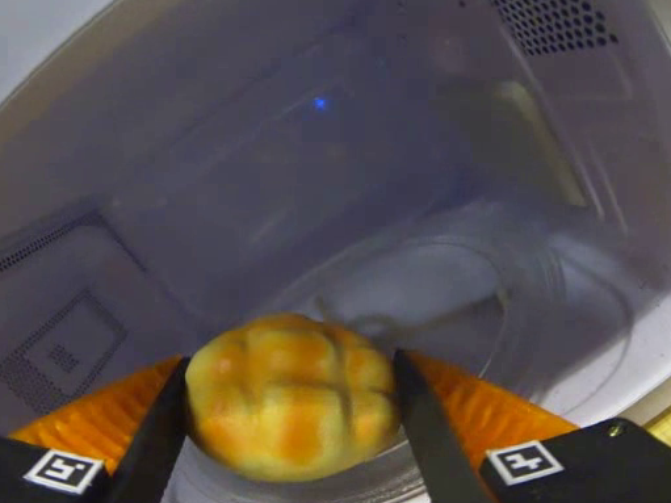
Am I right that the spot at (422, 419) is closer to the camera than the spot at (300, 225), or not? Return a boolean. true
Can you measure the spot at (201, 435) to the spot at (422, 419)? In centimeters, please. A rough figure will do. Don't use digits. seven centimetres
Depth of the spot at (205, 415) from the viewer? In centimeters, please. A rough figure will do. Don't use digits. twelve centimetres
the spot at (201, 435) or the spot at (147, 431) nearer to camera the spot at (147, 431)
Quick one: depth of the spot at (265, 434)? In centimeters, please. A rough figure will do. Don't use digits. eleven centimetres
